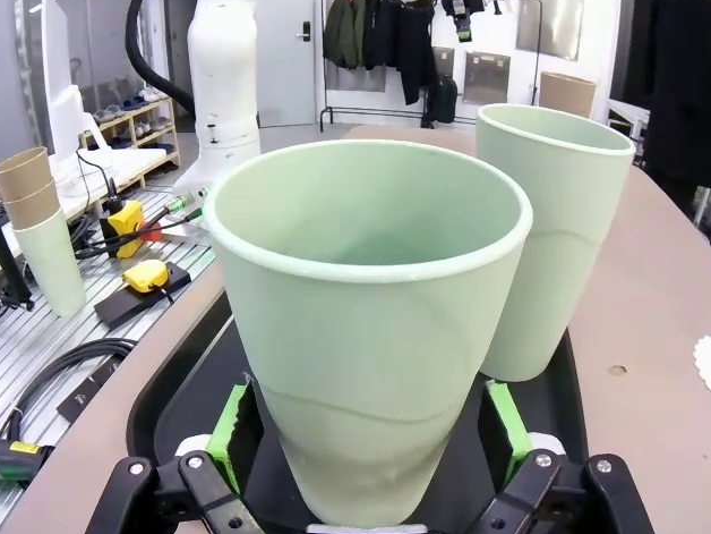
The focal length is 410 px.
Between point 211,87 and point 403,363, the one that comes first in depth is point 403,363.
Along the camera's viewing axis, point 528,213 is 9 cm out.
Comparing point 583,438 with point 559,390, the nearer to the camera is point 583,438.
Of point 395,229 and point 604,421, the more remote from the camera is point 604,421.
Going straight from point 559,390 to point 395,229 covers 17 cm.
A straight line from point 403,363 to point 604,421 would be 21 cm long.
